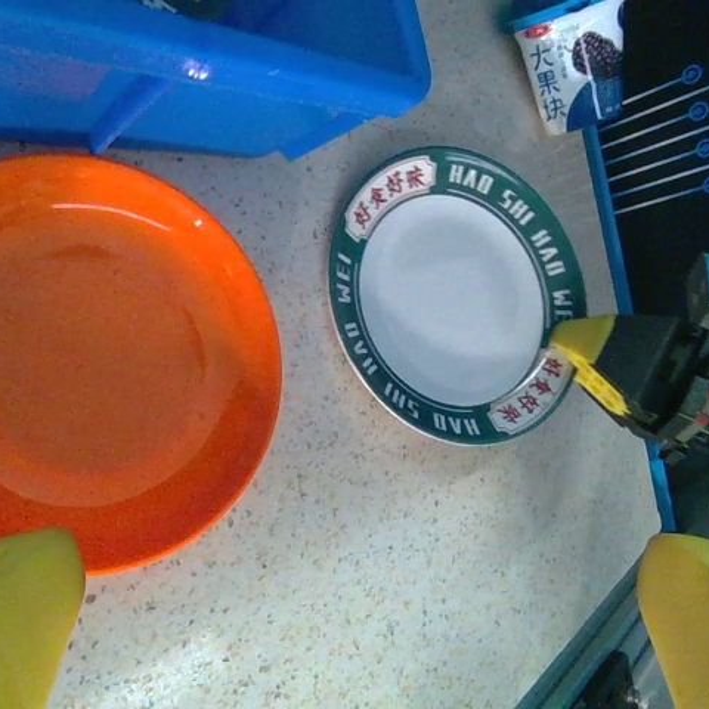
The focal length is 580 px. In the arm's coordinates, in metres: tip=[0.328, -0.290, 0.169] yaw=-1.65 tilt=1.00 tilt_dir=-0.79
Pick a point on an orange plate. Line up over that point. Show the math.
Orange plate: pixel (70, 355)
Going straight down, the gripper lands at: (50, 518)
Gap right in the picture ≈ 0.001 m
Gap up in the picture ≈ 0.058 m
Picture right, in the arm's axes = (cos(yaw), sin(yaw)) = (cos(-1.65), sin(-1.65)) = (-0.079, -0.997)
Picture up, in the arm's axes = (-sin(yaw), cos(yaw)) = (0.997, -0.079)
Move = gap right · picture right + gap up · picture up = 0.001 · (-0.079, -0.997) + 0.058 · (0.997, -0.079) = (0.058, -0.006) m
Target = tip + move = (0.328, -0.290) + (0.058, -0.006) = (0.386, -0.296) m
Distance to move = √(0.058² + (-0.006)²) = 0.058 m
Lined up to begin with (within 0.02 m)? 0.058 ≥ 0.02, so no
